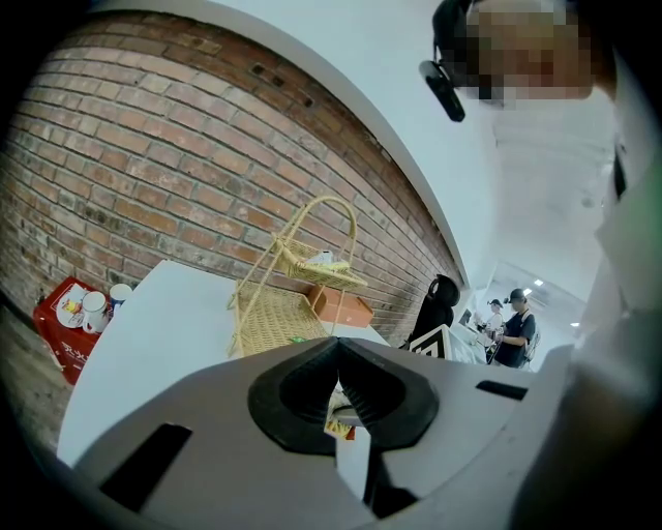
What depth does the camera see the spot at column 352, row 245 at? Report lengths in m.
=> 0.344 meters
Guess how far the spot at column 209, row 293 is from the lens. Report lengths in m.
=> 0.343 meters
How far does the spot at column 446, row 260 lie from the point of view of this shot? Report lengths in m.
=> 1.307 meters
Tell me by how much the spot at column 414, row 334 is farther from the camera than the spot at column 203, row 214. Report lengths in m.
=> 0.643 meters
